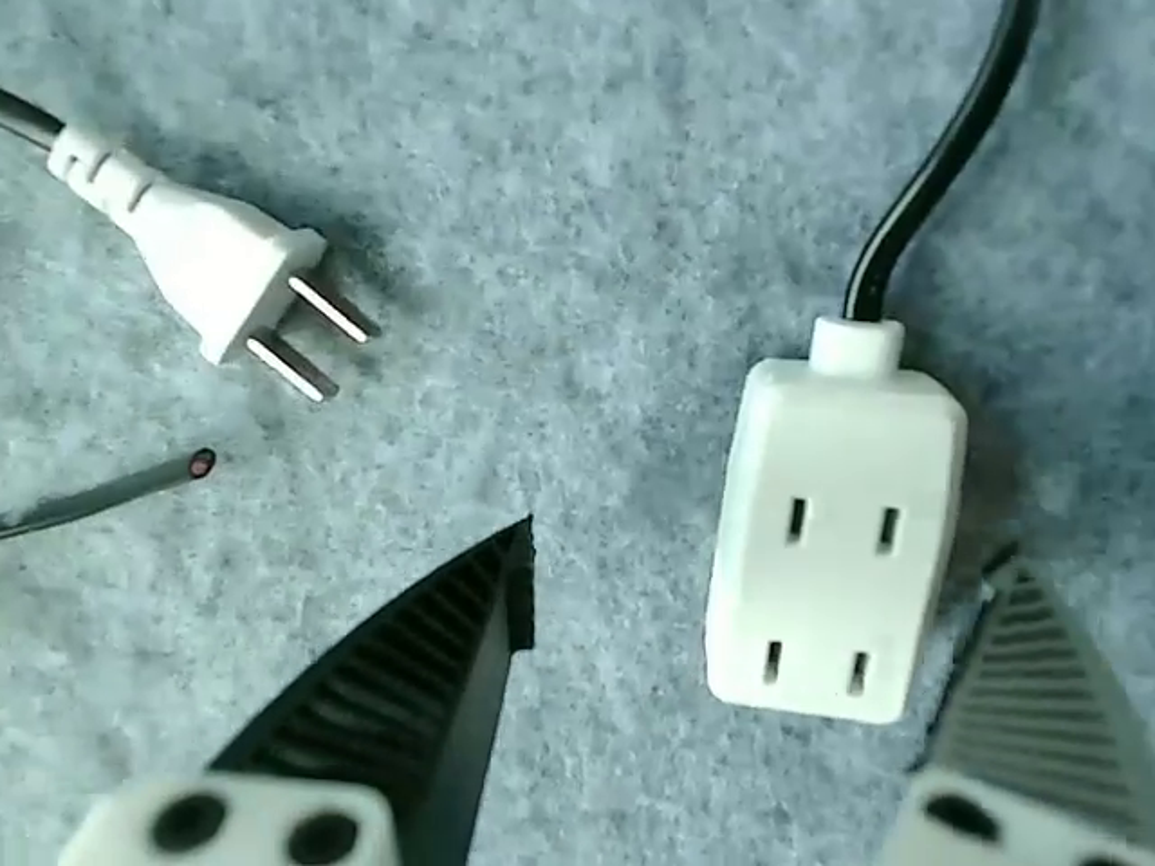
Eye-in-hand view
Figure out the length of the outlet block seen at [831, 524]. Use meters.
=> 0.055 m.
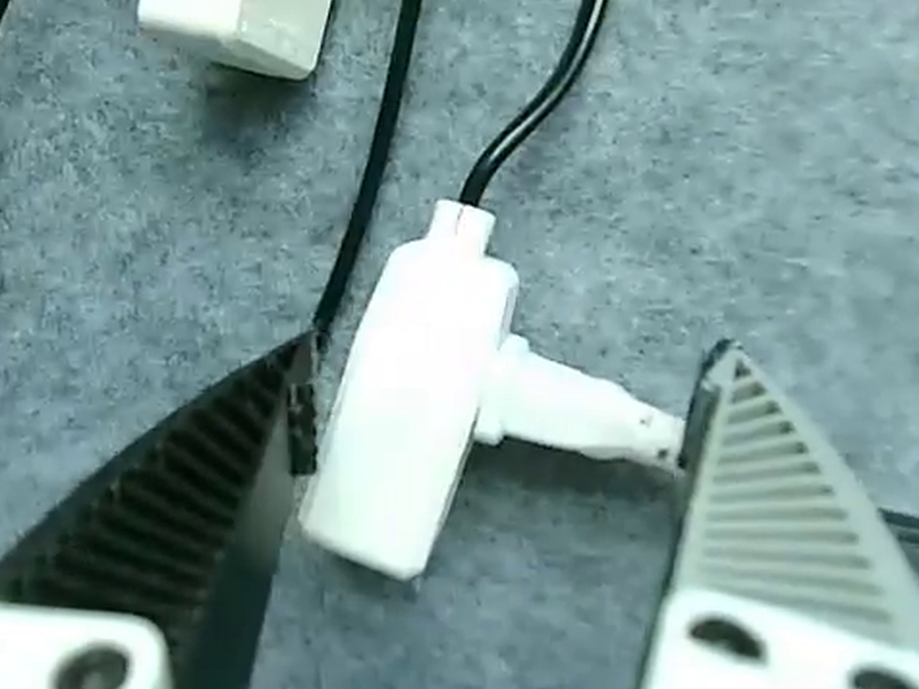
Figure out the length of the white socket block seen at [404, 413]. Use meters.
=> 0.056 m.
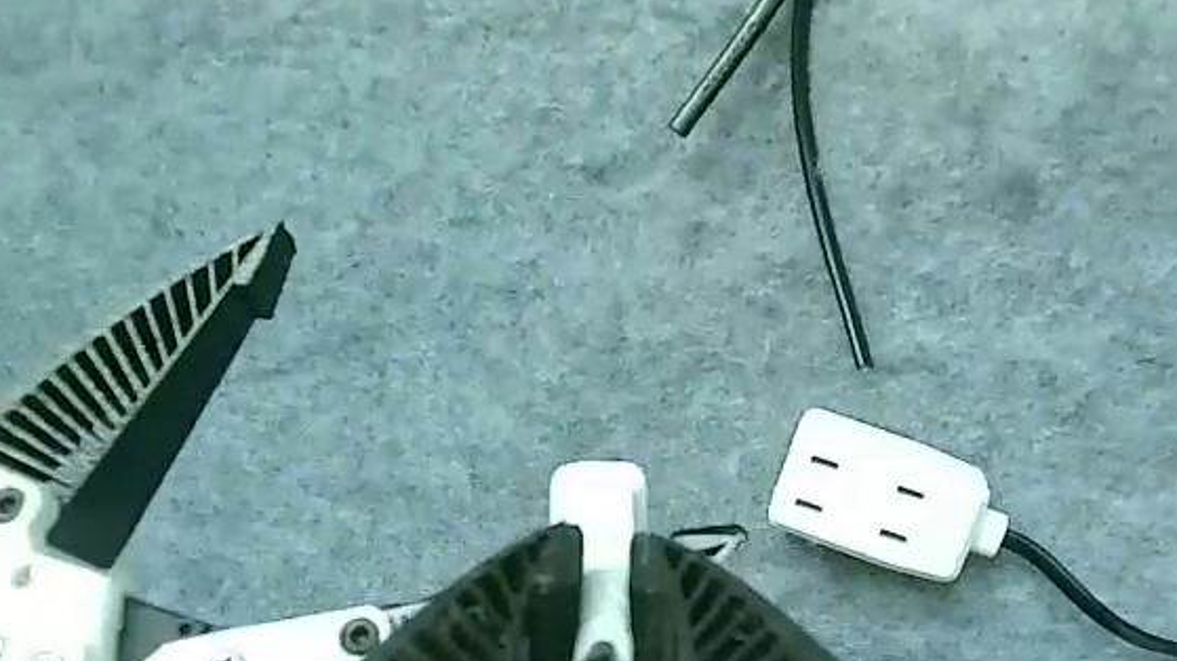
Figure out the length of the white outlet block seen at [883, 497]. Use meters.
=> 0.056 m.
